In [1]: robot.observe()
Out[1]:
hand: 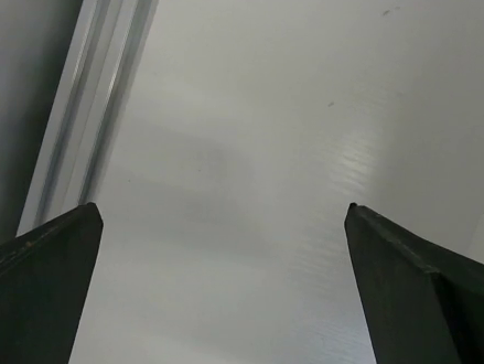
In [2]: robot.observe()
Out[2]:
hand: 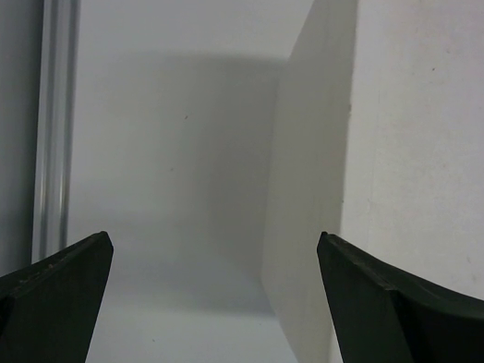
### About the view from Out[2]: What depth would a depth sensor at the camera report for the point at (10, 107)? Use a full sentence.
The camera is separated from the point at (10, 107) by 45.5 centimetres.

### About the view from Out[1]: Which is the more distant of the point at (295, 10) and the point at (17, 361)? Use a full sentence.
When the point at (295, 10) and the point at (17, 361) are compared by camera distance, the farther is the point at (295, 10).

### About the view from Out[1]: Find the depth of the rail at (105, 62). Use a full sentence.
The rail at (105, 62) has a depth from the camera of 29.4 centimetres.

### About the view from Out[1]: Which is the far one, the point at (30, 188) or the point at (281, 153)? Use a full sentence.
Comparing the point at (30, 188) with the point at (281, 153), the object at greater depth is the point at (30, 188).

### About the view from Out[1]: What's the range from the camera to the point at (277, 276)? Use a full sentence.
The distance from the camera to the point at (277, 276) is 28.2 centimetres.

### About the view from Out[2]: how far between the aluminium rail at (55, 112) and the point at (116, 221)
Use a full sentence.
As the crow flies, the aluminium rail at (55, 112) to the point at (116, 221) is 16.9 centimetres.

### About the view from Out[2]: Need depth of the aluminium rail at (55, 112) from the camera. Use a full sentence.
From where the picture was taken, the aluminium rail at (55, 112) is about 46.7 centimetres away.

